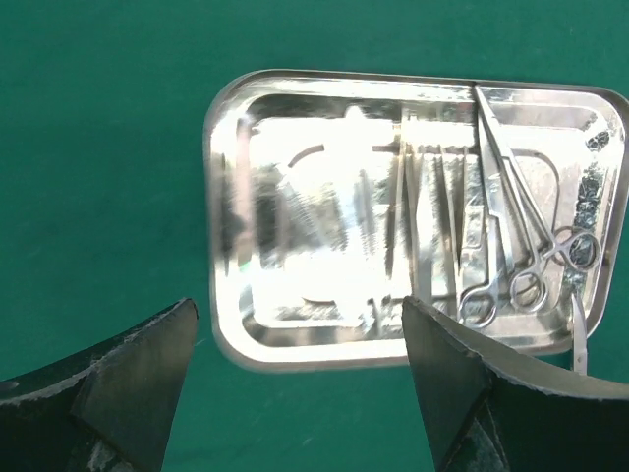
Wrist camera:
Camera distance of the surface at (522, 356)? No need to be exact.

approximately 0.09 metres

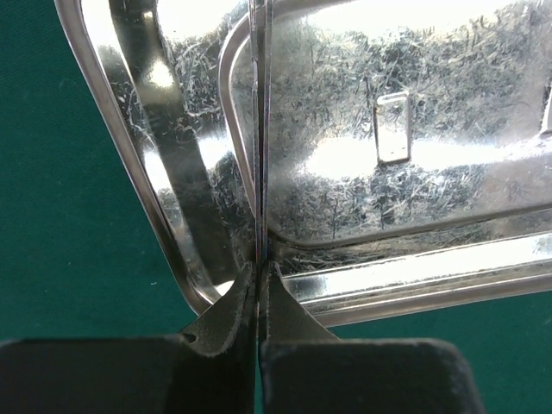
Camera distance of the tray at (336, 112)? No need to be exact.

approximately 0.12 metres

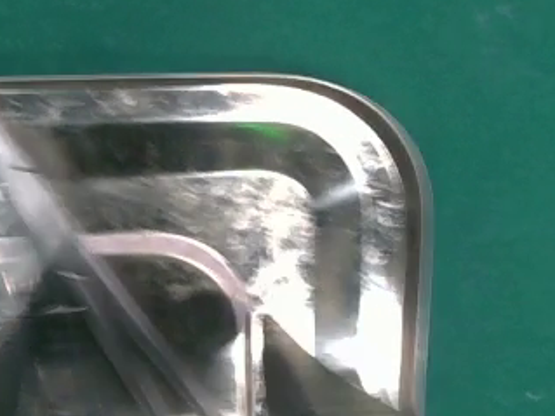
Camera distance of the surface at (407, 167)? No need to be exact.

approximately 0.16 metres

